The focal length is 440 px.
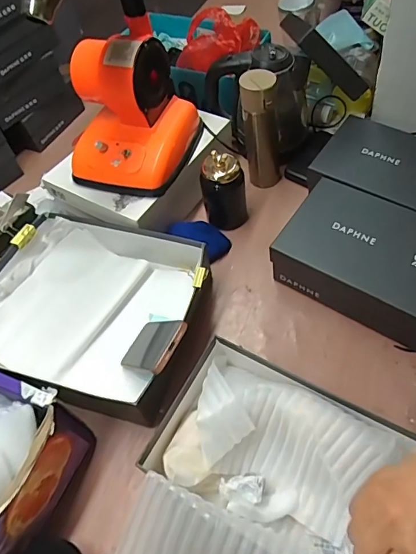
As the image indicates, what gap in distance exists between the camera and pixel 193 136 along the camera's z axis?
78.9cm

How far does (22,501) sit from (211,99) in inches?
28.16

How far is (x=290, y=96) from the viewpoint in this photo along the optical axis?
84.1 centimetres

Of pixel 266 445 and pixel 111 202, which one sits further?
pixel 111 202

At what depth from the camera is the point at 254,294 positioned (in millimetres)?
754

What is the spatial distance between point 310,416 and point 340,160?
434 millimetres

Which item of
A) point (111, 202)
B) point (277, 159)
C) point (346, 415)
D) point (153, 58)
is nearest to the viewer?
point (346, 415)

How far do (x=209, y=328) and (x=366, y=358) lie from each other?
0.806ft

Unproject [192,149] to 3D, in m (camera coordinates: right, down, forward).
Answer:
(-0.028, -0.239, 0.793)

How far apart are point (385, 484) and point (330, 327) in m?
0.318

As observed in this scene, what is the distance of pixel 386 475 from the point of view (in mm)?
395

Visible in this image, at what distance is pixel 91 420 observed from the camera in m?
0.681

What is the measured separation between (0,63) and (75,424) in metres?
0.662

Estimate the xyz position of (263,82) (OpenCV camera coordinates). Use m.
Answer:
(0.092, -0.324, 0.678)

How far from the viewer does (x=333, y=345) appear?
67.6 centimetres

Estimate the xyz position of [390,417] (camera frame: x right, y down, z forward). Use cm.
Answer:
(25.1, 18.9, 61.3)

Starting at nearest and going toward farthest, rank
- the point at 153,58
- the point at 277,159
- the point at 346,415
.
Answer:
the point at 346,415 < the point at 153,58 < the point at 277,159

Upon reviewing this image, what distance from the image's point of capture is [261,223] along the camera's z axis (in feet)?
2.731

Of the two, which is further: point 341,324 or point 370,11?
point 370,11

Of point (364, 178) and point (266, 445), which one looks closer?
point (266, 445)

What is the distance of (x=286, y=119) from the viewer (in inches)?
34.07

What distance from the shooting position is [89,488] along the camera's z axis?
25.74 inches

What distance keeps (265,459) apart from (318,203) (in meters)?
0.381
